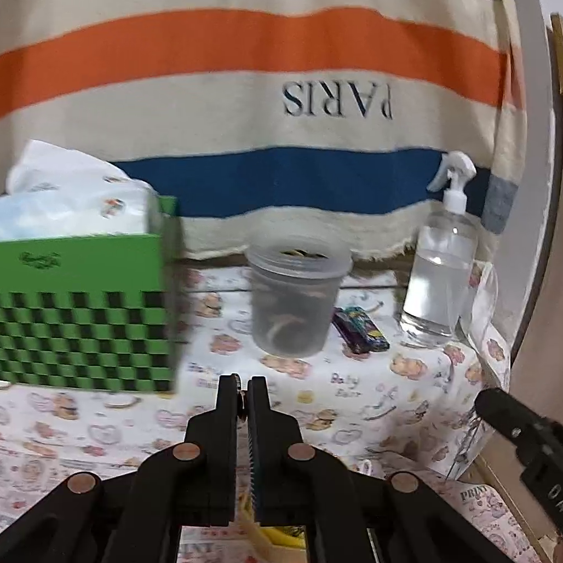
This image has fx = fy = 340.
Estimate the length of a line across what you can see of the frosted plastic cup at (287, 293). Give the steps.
Real size: about 7.8 cm
Opposite edges: (251, 296), (337, 291)
Size in pixels = sqrt((337 - 251)^2 + (296 - 291)^2) = 86 px
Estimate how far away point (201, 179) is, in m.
0.307
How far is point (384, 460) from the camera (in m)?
0.357
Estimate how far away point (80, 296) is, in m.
0.218
